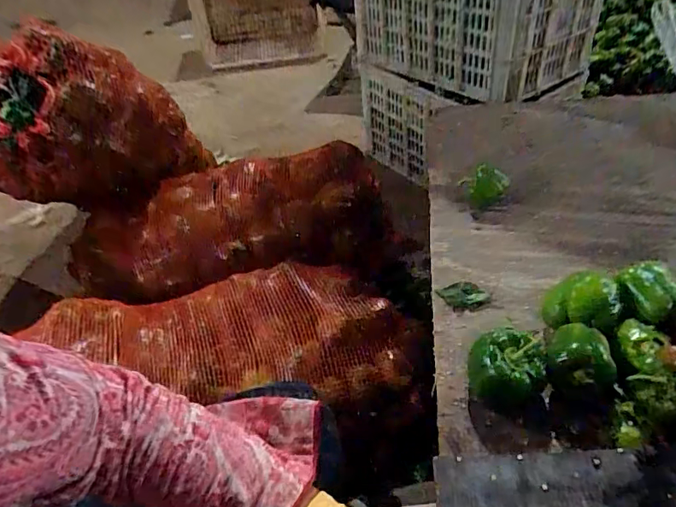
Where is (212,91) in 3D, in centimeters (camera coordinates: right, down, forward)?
(-49.5, -63.7, 202.9)

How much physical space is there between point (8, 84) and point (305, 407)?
2.705 ft

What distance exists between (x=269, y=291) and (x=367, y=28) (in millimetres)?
881

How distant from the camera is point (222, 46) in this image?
7.132 ft

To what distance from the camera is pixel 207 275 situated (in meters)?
0.949

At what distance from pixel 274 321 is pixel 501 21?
2.504ft

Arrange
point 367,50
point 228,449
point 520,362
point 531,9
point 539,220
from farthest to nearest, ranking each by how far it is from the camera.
point 367,50, point 531,9, point 539,220, point 520,362, point 228,449

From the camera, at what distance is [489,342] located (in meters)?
0.472

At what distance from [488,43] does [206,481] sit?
1027 mm

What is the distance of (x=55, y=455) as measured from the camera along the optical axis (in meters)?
0.257

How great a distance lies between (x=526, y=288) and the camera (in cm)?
59.8

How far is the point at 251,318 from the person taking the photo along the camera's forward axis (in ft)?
2.534

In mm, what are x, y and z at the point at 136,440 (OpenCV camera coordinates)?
(-125, 117, 300)

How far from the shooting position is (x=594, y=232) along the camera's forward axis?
67.3cm

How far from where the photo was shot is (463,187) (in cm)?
74.8

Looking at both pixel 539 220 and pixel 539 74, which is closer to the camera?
pixel 539 220

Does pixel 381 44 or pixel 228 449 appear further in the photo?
pixel 381 44

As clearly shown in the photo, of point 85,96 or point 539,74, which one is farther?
point 539,74

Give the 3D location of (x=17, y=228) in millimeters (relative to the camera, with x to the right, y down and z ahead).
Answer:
(-892, -63, 1417)

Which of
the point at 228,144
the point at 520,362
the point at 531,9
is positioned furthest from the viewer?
the point at 228,144

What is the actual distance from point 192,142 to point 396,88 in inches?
21.25

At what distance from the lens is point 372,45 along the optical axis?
4.574 ft

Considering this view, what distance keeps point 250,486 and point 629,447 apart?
341mm
